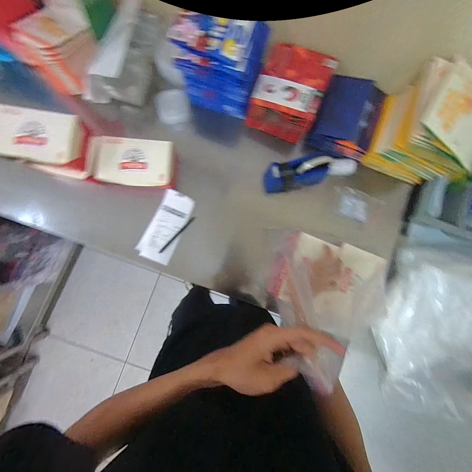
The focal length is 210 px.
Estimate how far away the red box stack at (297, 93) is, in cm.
57.6
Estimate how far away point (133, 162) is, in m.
0.517
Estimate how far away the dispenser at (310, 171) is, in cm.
54.8
